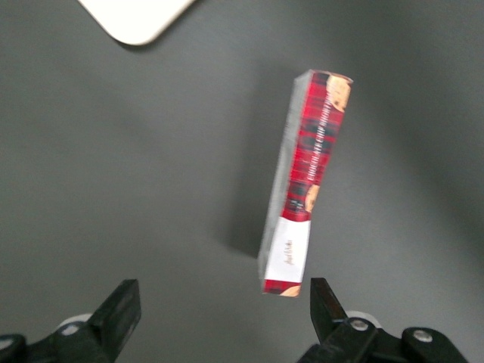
The gap between the jaw tips and the box located at (306,181) is about 5.9 inches.
